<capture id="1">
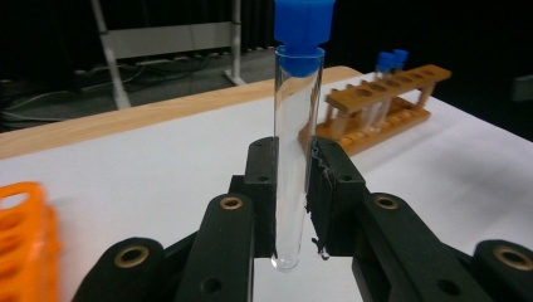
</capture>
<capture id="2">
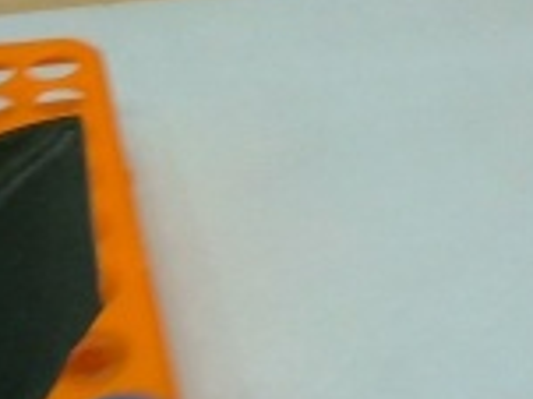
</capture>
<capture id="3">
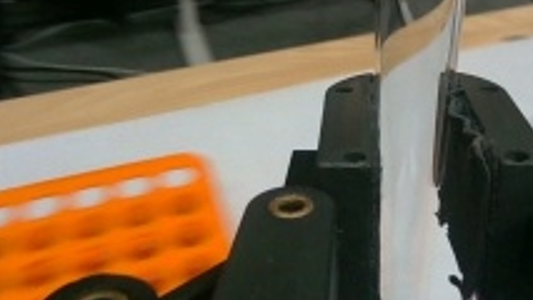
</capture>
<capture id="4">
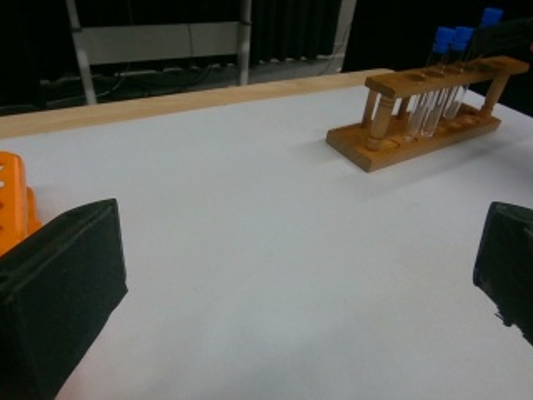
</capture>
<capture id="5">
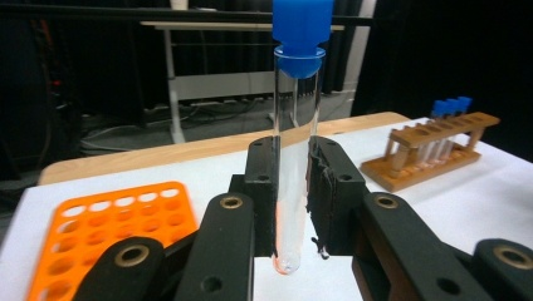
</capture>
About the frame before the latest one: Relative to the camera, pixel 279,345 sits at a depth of 21 cm.
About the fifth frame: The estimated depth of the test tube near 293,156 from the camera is 8 cm.
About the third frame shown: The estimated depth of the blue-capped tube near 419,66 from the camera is 8 cm.
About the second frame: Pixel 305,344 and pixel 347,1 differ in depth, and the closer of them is pixel 305,344.
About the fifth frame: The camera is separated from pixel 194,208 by 35 cm.
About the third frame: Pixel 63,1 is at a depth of 181 cm.
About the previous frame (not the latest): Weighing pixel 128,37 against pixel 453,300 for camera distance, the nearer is pixel 453,300.
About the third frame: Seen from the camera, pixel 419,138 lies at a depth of 8 cm.
